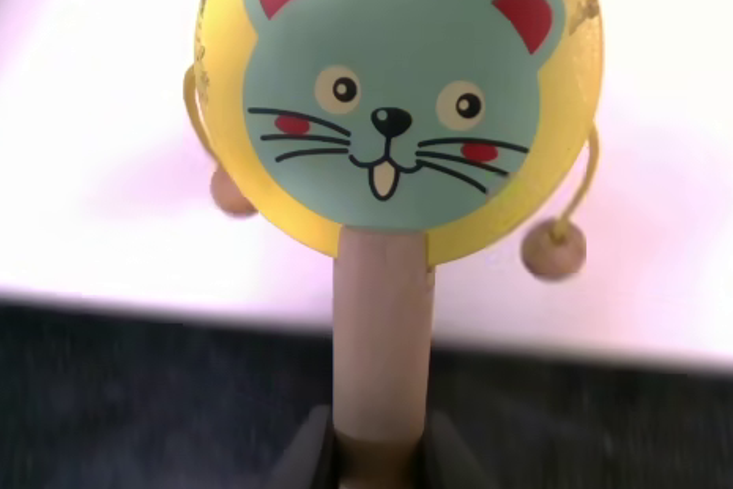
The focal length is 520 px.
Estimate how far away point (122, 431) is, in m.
0.21
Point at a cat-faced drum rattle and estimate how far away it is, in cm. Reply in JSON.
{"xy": [393, 87], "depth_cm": 7.5}
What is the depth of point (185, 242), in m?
0.14
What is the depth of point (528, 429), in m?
0.22
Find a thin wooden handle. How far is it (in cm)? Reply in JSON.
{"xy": [382, 284], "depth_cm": 8.2}
